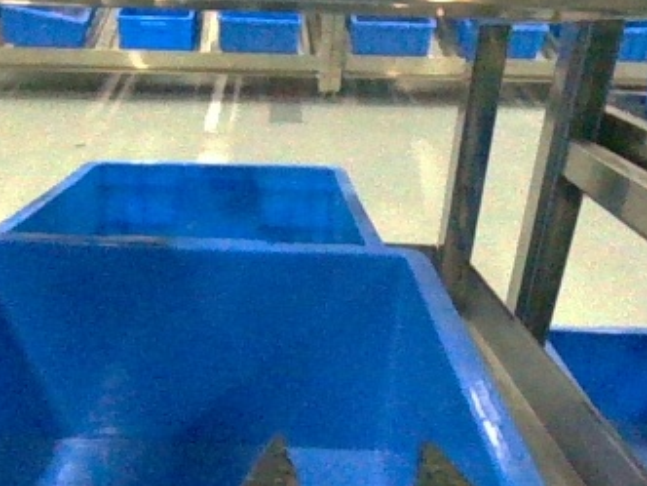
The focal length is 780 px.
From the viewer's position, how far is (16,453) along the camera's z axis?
1.958 ft

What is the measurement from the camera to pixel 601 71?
91.0 cm

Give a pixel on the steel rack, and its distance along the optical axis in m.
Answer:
[558,174], 0.972 m

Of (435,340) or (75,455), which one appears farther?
(75,455)

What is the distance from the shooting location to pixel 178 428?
62.4 centimetres

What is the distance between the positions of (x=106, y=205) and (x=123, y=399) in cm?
44.7

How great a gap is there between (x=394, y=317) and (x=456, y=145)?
0.458m

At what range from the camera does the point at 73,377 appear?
23.94 inches

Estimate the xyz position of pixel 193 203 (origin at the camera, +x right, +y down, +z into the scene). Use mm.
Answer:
(-173, -52, 1036)

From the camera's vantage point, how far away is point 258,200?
104.3cm

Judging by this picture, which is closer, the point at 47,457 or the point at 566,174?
the point at 47,457

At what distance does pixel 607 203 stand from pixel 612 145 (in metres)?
0.098

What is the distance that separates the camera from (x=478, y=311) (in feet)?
3.071

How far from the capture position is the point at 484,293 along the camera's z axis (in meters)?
0.933

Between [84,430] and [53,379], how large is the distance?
0.167 feet

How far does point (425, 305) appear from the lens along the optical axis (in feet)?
1.627

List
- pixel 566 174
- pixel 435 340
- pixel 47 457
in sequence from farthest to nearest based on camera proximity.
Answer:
pixel 566 174, pixel 47 457, pixel 435 340

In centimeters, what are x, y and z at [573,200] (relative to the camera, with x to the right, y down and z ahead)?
(30.8, -5.2, 98.4)
